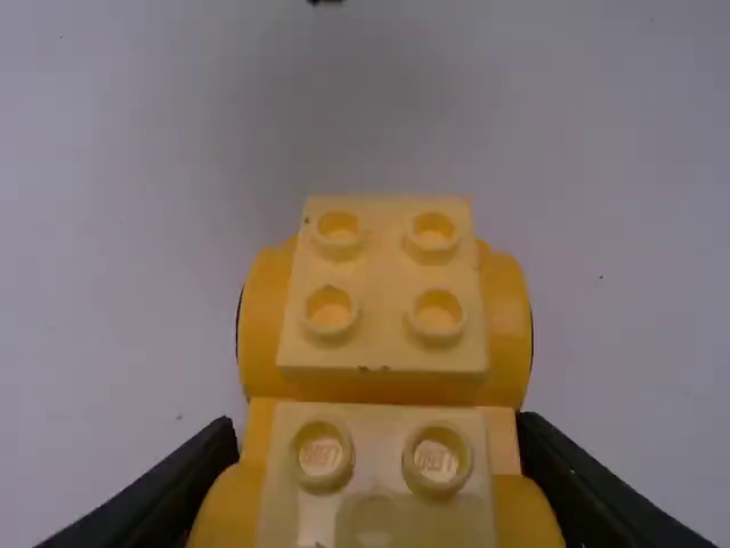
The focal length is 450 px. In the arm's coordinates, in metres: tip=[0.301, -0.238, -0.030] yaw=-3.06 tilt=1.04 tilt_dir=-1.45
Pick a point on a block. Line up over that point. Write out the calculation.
Block: at (361, 474)
Where the gripper would land: (377, 440)
Gap right in the picture ≈ -0.001 m
Gap up in the picture ≈ -0.013 m
Picture right, in the arm's axes = (cos(yaw), sin(yaw)) = (cos(-3.06), sin(-3.06)) = (-0.997, -0.082)
Picture up, in the arm's axes = (-sin(yaw), cos(yaw)) = (0.082, -0.997)
Move = gap right × picture right + gap up × picture up = -0.001 × (-0.997, -0.082) + (-0.013) × (0.082, -0.997) = (0.000, 0.013) m
Goal = tip + move = (0.301, -0.238) + (0.000, 0.013) = (0.301, -0.225) m
Distance to move = √(0.000² + 0.013²) = 0.013 m
Lined up to begin with (within 0.02 m)? 0.013 < 0.02, so yes
